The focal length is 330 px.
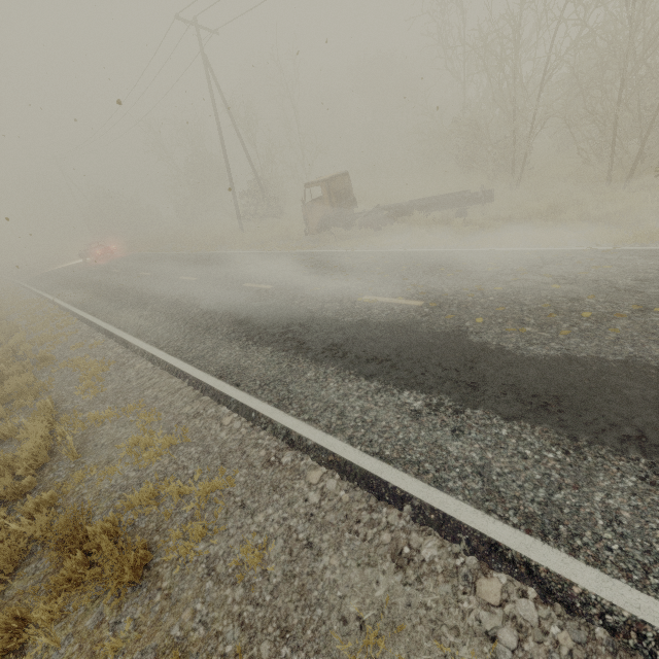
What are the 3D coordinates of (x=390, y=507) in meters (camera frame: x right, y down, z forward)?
(0.63, 1.82, 3.38)

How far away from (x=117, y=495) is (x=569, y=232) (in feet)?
37.9

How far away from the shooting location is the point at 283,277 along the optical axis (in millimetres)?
10633

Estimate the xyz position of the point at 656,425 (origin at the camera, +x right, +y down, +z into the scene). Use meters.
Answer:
(3.22, 0.95, 3.25)

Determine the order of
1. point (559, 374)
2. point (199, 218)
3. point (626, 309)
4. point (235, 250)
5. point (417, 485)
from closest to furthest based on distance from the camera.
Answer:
point (417, 485), point (559, 374), point (626, 309), point (235, 250), point (199, 218)

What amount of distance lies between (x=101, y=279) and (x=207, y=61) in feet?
48.0

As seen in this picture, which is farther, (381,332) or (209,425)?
(381,332)

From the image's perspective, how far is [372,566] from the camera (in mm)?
2982

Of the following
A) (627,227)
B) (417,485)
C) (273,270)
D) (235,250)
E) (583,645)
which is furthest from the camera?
(235,250)

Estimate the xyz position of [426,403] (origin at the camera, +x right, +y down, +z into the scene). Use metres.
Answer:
(1.27, 0.96, 4.30)

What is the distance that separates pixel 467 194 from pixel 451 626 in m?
13.6

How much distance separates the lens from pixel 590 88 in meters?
11.0

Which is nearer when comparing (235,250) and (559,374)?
(559,374)

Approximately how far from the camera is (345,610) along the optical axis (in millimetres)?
2748

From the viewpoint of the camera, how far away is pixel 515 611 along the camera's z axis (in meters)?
2.47

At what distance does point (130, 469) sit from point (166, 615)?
2399 millimetres

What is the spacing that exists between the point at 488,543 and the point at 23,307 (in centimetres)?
2462

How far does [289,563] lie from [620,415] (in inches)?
145

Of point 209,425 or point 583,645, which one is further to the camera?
point 209,425

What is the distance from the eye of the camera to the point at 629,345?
14.0ft

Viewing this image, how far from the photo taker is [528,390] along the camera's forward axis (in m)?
4.03

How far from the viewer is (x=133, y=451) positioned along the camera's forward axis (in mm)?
5203

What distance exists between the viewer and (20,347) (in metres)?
10.9
